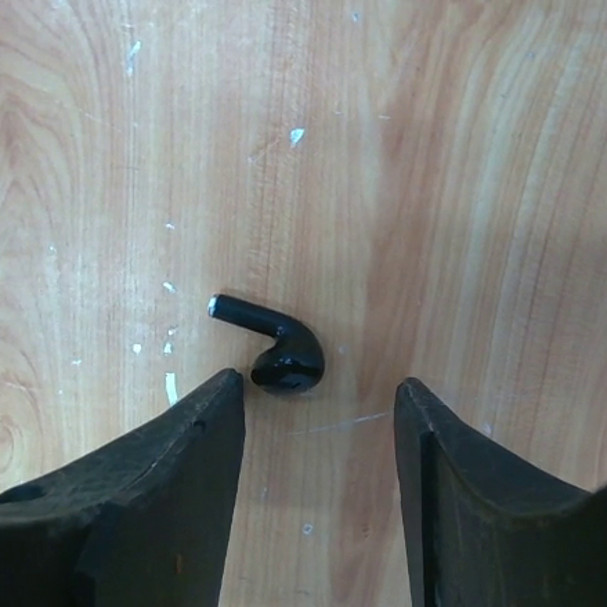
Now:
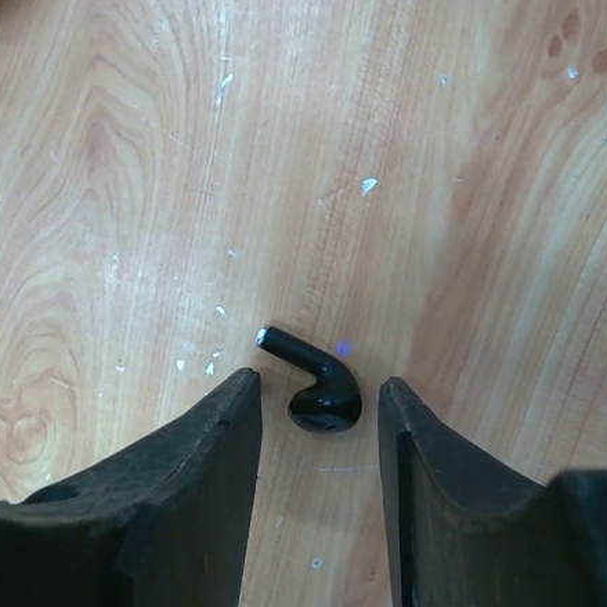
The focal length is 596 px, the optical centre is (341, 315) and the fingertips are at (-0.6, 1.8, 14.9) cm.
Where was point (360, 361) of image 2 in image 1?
[316, 316]
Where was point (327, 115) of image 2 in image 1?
[242, 70]
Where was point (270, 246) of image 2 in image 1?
[207, 213]
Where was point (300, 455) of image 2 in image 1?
[273, 422]
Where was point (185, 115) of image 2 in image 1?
[99, 91]
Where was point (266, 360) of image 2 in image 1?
[221, 329]
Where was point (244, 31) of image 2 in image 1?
out of view
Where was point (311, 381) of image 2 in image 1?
[271, 344]
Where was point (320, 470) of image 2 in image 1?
[295, 434]
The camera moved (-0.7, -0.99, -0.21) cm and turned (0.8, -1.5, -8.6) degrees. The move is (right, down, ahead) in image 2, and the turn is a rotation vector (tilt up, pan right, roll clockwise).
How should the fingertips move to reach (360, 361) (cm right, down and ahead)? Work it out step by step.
Same point in image 1: (316, 316)
Lens distortion: small
Corrected for the turn = (316, 316) rotated by (-0.8, 1.5, 8.6) degrees = (331, 322)
Disparity in y = 322 - 361 = -39 px
Pixels from centre = 322 - 315 = 7 px
Depth = (focal length · move down - pixels from centre · move ahead) / disparity = (596 · (-0.99) - 7 · (-0.21)) / (-39) = (-590.04 - (-1.47)) / (-39) = -588.57 / (-39) = 15.1 cm
Right of the camera = (x - centre x) · depth / focal length = (360 - 341) · 15.1 / 596 = 0.5 cm
Down from the camera = (y - centre y) · depth / focal length = (361 - 315) · 15.1 / 596 = 1.2 cm
From the fingertips = (right, down, depth) - fingertips = (0.5, 1.2, 15.1) - (-0.6, 1.8, 14.9) = (1.1, -0.6, 0.2) cm
Is that point where the fingertips would close? maybe
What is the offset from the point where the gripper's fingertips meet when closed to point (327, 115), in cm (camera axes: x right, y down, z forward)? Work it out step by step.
Same point in image 1: (242, 70)
Lens distortion: small
Corrected for the turn = (242, 70) rotated by (-0.8, 1.5, 8.6) degrees = (295, 70)
Disparity in y = 70 - 115 = -45 px
Pixels from centre = 70 - 315 = -245 px
Depth = (focal length · move down - pixels from centre · move ahead) / disparity = (596 · (-0.99) - (-245) · (-0.21)) / (-45) = (-590.04 - 51.45) / (-45) = -641.49 / (-45) = 14.3 cm
Right of the camera = (x - centre x) · depth / focal length = (327 - 341) · 14.3 / 596 = -0.3 cm
Down from the camera = (y - centre y) · depth / focal length = (115 - 315) · 14.3 / 596 = -4.8 cm
From the fingertips = (right, down, depth) - fingertips = (-0.3, -4.8, 14.3) - (-0.6, 1.8, 14.9) = (0.3, -6.6, -0.6) cm
Is that point where the fingertips would close? no
